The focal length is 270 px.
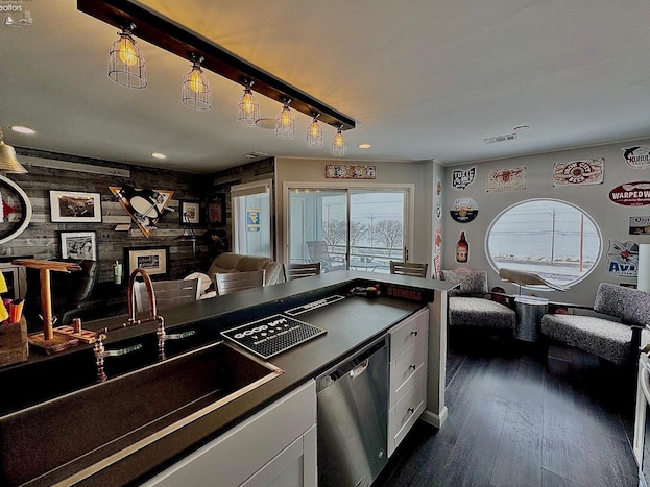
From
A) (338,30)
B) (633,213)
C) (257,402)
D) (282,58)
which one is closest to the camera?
(257,402)

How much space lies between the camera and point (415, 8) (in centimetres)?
118

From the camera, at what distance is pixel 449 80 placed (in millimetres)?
1777

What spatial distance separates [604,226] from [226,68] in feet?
14.0

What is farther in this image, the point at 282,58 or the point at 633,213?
the point at 633,213

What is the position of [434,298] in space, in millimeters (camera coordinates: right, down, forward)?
(788, 397, 1974)

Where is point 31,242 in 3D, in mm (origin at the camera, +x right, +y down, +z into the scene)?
(-3730, -15, 3531)

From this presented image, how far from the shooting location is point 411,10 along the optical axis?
1190 millimetres

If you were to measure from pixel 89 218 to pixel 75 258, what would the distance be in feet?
1.91

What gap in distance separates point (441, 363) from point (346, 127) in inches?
79.1

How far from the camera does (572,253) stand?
11.5 ft

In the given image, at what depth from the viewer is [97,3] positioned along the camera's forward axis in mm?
1060

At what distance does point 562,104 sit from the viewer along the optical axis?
2.10 m

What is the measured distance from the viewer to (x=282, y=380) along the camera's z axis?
3.26 ft

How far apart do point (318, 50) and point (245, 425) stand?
1721 millimetres

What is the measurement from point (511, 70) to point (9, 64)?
2957mm

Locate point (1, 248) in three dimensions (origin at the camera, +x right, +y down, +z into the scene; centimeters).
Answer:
(-390, 6, 335)

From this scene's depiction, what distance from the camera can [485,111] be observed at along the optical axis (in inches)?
88.1

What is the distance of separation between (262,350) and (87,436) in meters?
0.61

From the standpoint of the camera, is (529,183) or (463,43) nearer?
(463,43)

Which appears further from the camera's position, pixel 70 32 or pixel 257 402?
pixel 70 32

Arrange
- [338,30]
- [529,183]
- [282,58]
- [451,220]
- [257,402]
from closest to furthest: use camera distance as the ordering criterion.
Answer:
[257,402] → [338,30] → [282,58] → [529,183] → [451,220]

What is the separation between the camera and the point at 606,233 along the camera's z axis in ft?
10.5
